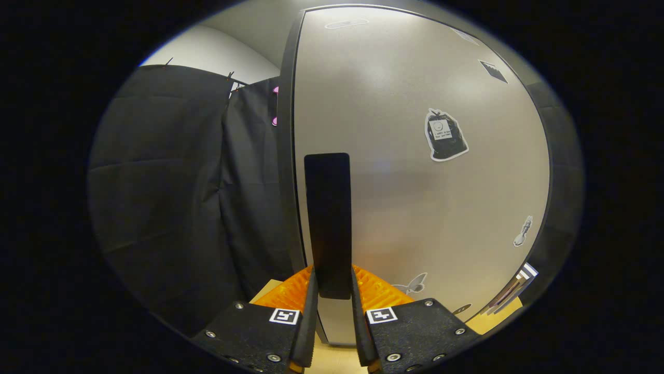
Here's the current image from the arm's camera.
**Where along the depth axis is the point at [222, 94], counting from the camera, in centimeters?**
73.7 cm

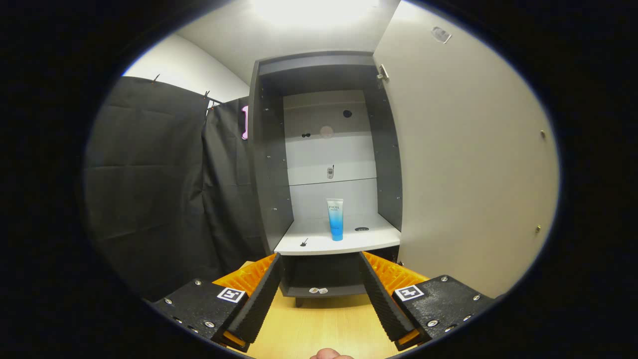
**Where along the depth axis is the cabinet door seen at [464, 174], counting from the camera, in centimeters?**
16.6 cm

